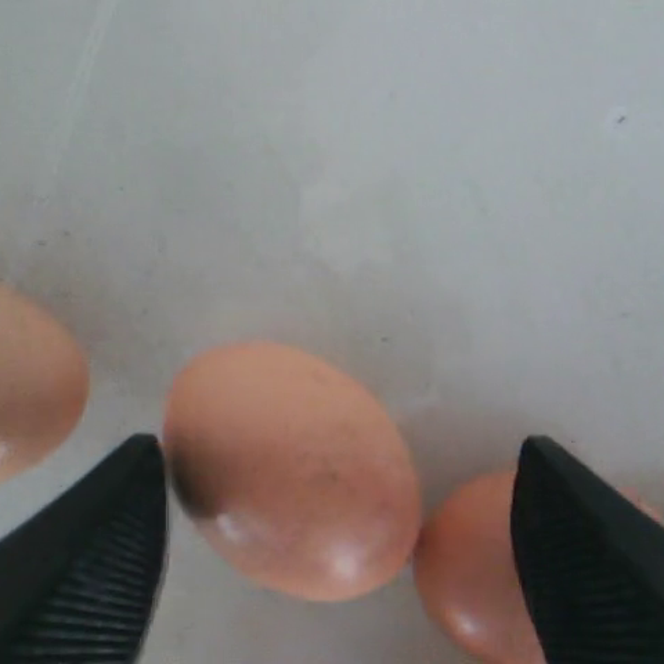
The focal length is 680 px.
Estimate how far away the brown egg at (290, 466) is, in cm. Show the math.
Actual span ≈ 5.0 cm
Opposite edges: (230, 346), (355, 596)
Span in the image = √((355 - 230)² + (596 - 346)²) = 280 px
Distance from the camera = focal length × actual span / span in the image = 680 × 5.0 / 280 = 12.1 cm
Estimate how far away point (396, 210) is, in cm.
16.1
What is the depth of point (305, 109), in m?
0.155
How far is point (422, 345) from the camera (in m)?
0.166
